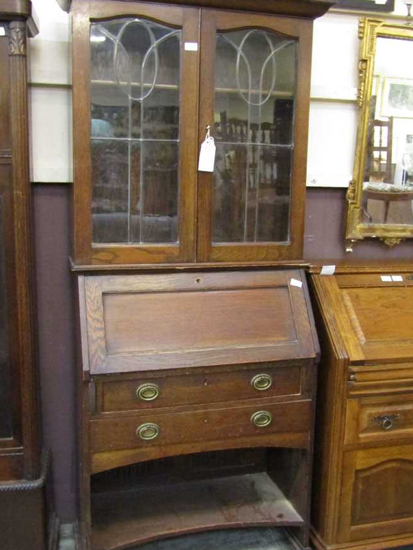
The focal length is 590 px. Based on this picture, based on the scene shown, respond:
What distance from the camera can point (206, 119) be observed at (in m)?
2.00

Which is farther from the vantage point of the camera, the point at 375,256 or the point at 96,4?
the point at 375,256

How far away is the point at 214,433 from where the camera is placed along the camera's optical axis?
205 centimetres

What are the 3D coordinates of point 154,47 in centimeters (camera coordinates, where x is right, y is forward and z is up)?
(-17, 195, 76)

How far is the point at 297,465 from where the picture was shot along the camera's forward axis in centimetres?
229

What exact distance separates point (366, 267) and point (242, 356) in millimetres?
632

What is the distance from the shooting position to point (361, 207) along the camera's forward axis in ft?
8.34

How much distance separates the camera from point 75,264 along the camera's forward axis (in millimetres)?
1958

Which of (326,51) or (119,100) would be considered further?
(326,51)

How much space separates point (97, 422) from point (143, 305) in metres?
0.41

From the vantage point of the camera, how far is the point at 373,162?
8.25 ft

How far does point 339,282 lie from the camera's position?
221cm

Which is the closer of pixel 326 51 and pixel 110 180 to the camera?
pixel 110 180

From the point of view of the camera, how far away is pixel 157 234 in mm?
2055

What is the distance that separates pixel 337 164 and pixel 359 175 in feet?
0.35

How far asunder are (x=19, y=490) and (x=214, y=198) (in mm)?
1225

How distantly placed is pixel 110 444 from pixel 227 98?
1257mm

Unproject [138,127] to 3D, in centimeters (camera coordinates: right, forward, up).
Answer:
(-23, 200, 50)

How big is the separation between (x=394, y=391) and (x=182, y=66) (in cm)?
137

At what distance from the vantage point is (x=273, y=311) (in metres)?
2.12

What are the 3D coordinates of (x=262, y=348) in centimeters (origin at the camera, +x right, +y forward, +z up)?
(19, 205, -26)
